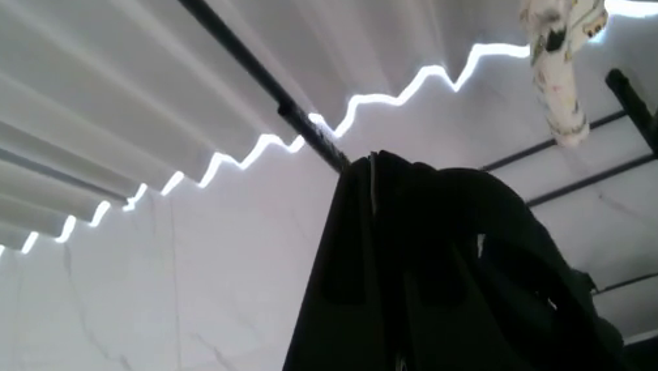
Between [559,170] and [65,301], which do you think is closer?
[559,170]

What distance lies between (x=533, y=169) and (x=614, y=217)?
232mm

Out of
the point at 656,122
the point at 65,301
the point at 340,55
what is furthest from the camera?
the point at 65,301

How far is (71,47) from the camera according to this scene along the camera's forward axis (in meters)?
1.067

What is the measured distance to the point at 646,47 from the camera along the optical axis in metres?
1.166

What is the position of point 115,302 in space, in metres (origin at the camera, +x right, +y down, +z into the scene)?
(-0.776, 0.427, 1.555)

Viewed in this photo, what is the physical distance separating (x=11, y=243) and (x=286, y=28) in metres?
1.576

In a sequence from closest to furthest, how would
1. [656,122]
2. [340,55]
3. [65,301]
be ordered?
[656,122], [340,55], [65,301]

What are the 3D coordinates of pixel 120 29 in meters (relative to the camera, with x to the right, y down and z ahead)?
(-0.512, -0.385, 1.049)

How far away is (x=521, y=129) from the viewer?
4.017 feet

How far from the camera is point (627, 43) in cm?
118.9

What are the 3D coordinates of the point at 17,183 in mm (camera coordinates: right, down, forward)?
(-1096, -7, 1506)

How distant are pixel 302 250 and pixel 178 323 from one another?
0.499 m

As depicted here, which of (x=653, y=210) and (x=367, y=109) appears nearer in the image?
(x=653, y=210)

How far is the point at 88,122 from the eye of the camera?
1312 mm

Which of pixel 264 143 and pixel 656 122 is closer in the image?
pixel 656 122

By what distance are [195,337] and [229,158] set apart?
0.629 metres

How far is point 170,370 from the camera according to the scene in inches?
54.55

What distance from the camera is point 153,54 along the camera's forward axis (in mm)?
1142

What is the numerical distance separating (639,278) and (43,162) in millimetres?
1796

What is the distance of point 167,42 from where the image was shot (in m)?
1.113

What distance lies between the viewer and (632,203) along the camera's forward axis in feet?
3.468

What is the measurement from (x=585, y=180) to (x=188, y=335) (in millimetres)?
1291
